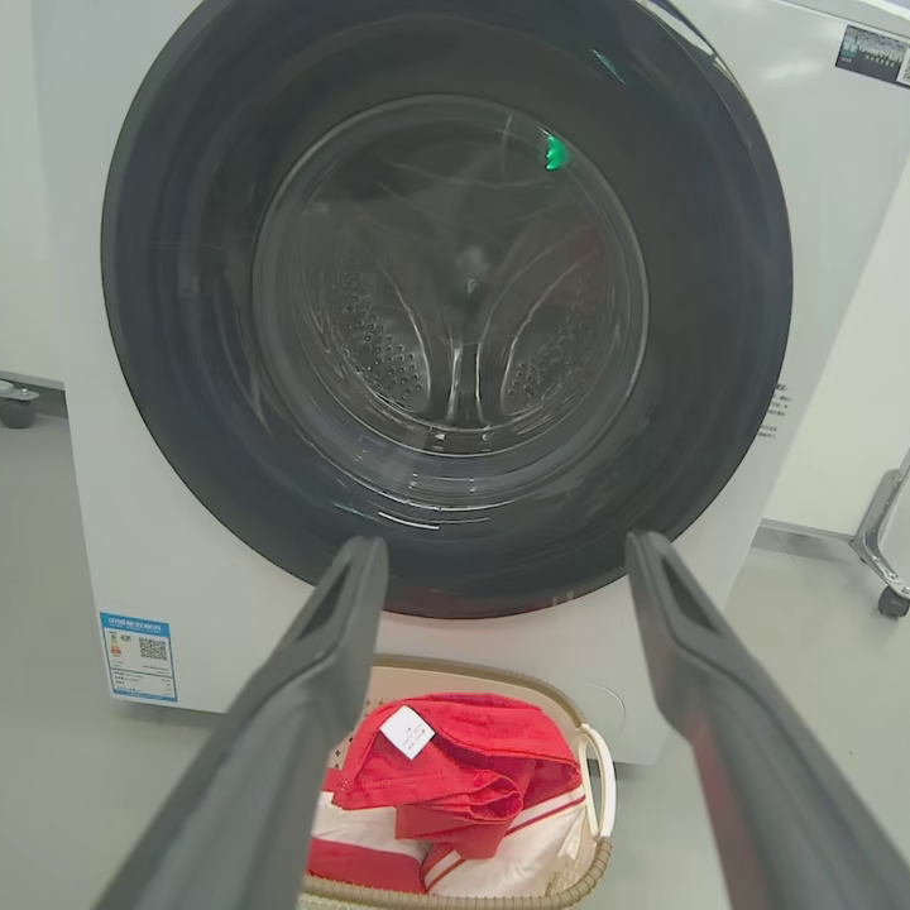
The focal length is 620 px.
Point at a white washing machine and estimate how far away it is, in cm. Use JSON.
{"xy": [458, 229], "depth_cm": 48.4}
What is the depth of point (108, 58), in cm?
40.2
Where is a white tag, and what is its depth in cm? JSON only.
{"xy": [407, 731], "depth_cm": 42.7}
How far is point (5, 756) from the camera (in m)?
0.52
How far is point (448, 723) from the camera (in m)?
0.47
